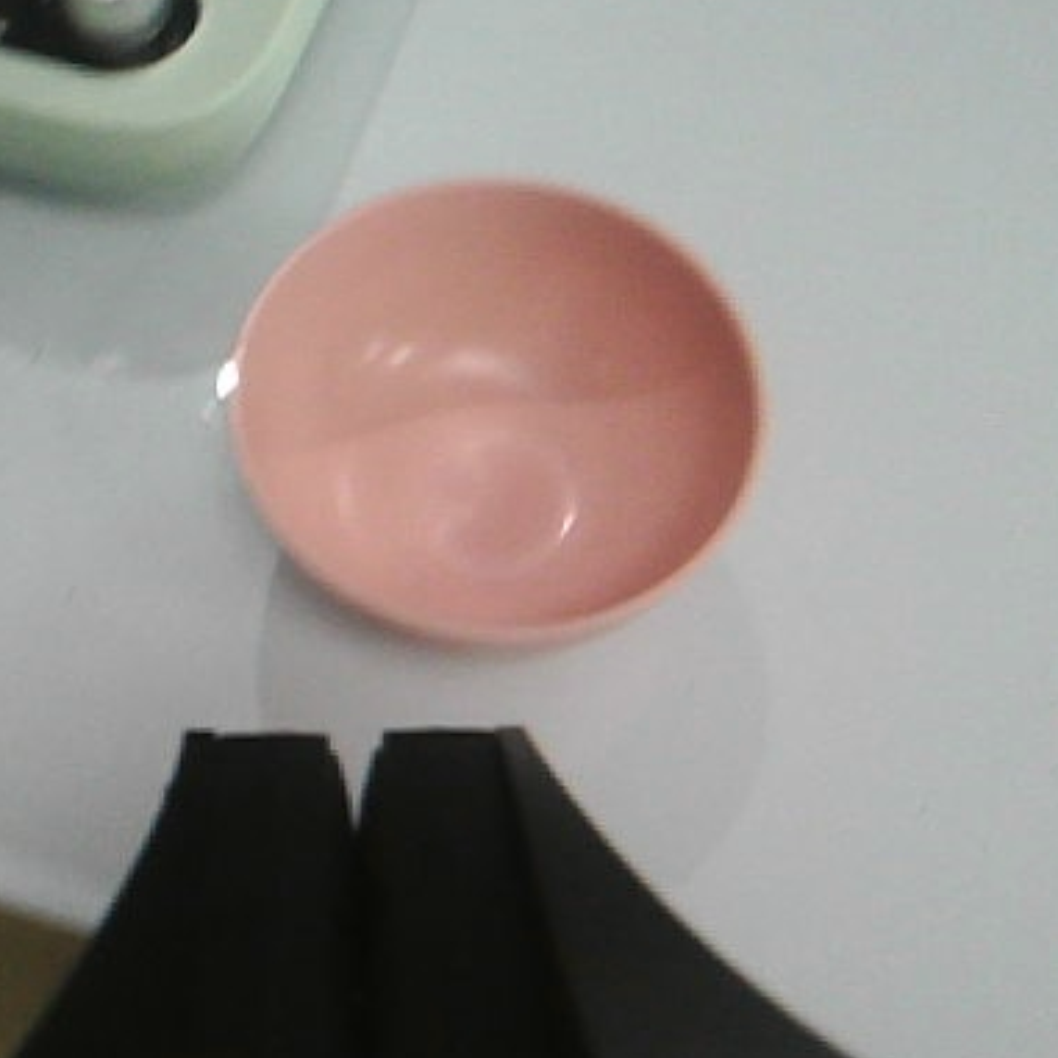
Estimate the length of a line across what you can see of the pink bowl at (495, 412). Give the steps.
True span ≈ 13.1 cm
Edges: (231, 412), (759, 412)
Span in pixels = 759 − 231 = 528 px
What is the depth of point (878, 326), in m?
0.425
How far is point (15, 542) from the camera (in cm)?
38.9
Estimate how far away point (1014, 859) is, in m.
0.342
